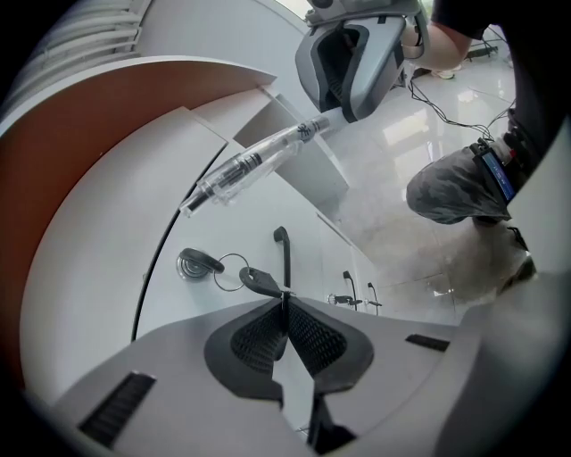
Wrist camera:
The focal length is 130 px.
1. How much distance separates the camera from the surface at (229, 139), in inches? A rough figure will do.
It's roughly 6 inches from the lens.
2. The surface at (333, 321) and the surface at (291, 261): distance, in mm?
Around 97 millimetres.
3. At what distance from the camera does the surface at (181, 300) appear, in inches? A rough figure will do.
3 inches from the camera.
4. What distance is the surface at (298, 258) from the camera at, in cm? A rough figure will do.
Somewhere near 17 centimetres.
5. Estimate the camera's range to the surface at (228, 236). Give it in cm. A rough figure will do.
The surface at (228, 236) sits about 11 centimetres away.
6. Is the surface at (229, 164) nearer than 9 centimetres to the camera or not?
Yes
